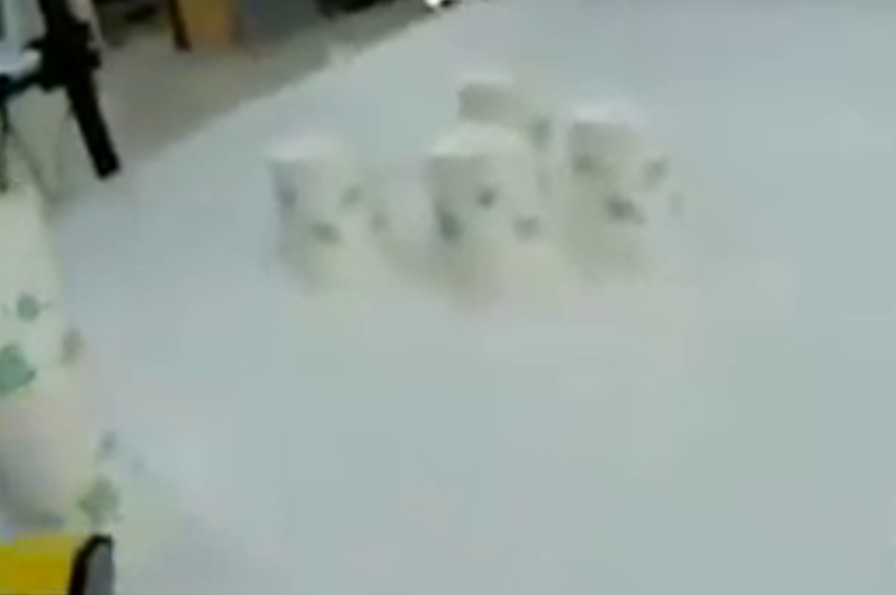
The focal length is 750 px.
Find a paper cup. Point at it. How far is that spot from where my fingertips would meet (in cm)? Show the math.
Where the fingertips would meet: pixel (559, 527), depth ~ 12.8 cm
Paper cup: pixel (327, 208), depth ~ 39.8 cm
Ahead = object depth - fingertip depth = 39.8 - 12.8 = 27.0 cm
Right of the fingertips ~ -10.4 cm
Down from the fingertips ~ -6.4 cm
Straight-line distance = sqrt(ahead**2 + right**2 + down**2) = sqrt(27.0**2 + (-10.4)**2 + (-6.4)**2) = 29.6 cm
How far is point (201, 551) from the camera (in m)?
0.26
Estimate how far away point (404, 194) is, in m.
0.53
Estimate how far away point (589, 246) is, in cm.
38.4
